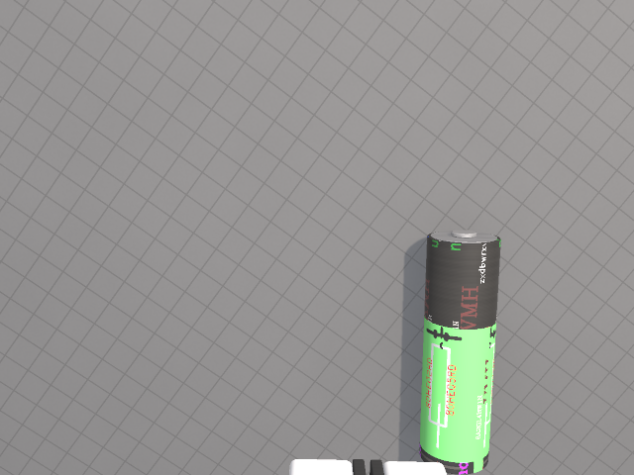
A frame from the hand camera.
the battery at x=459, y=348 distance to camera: 173 mm
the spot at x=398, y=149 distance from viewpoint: 183 mm
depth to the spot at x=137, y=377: 194 mm
